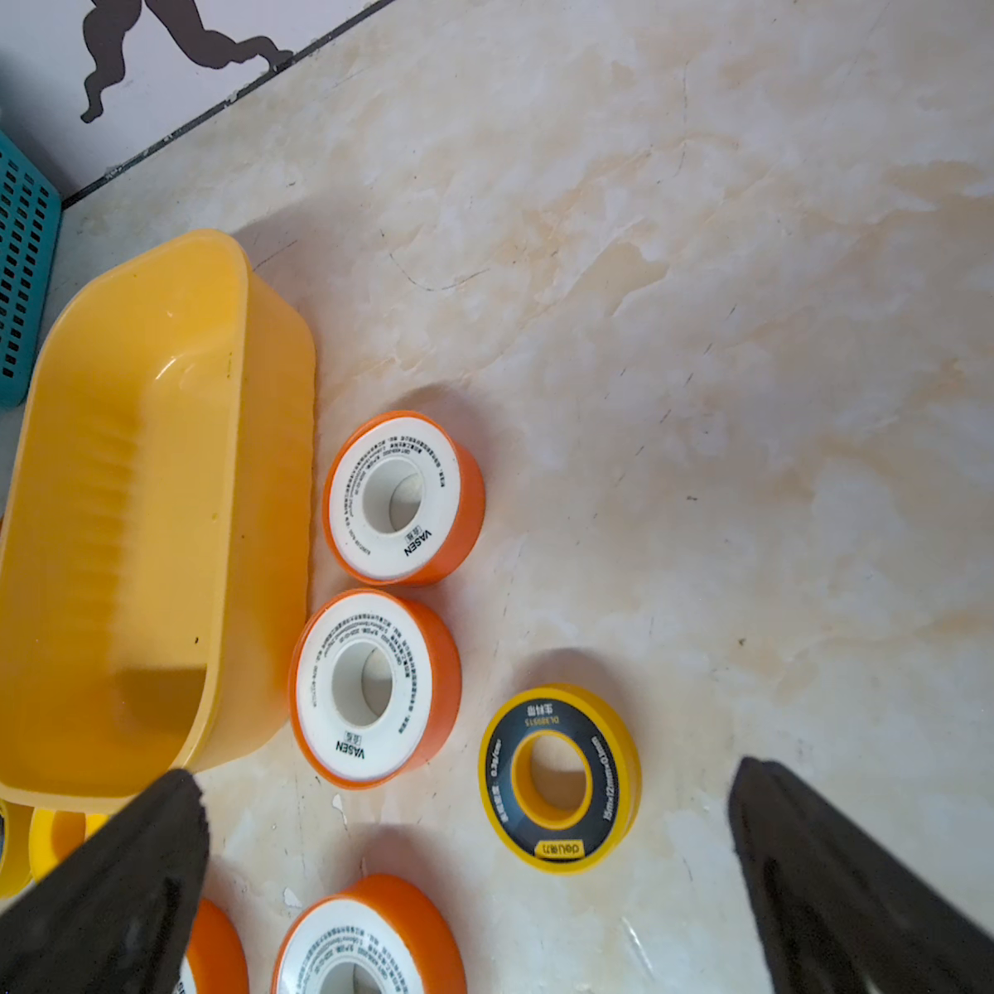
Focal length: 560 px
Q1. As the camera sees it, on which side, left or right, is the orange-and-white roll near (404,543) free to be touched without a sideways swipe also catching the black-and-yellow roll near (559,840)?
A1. left

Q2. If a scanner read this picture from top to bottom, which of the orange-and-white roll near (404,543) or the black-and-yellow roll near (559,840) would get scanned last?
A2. the black-and-yellow roll

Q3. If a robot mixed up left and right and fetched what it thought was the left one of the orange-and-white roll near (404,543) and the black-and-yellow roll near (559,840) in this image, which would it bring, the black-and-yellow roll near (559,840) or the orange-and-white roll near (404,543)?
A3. the black-and-yellow roll

